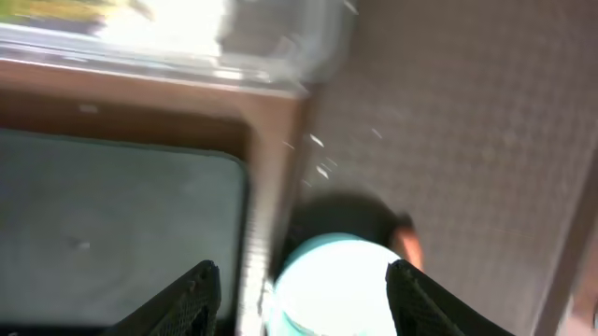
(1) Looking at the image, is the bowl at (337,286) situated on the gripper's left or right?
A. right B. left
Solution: A. right
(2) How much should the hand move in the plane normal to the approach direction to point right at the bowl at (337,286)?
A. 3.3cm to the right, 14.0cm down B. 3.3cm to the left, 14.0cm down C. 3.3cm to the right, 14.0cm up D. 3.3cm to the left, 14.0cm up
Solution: A. 3.3cm to the right, 14.0cm down
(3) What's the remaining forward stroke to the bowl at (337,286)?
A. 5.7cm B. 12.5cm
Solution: B. 12.5cm
